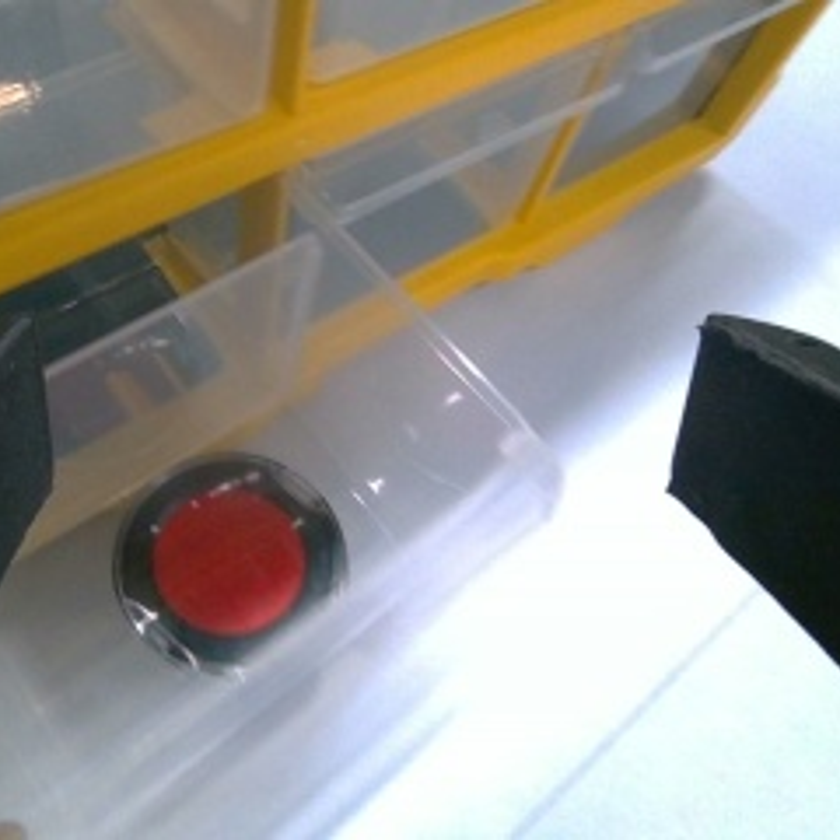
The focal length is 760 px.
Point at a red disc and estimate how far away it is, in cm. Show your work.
Pixel: (229, 551)
Edge pixels: (155, 563), (302, 563)
Apparent size = 302 - 155 = 147 px
True size: about 3.8 cm
Depth = focal length * true size / apparent size = 760 * 3.8 / 147 = 19.6 cm
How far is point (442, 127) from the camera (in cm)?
19.4
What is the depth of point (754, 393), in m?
0.087
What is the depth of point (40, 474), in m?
0.098
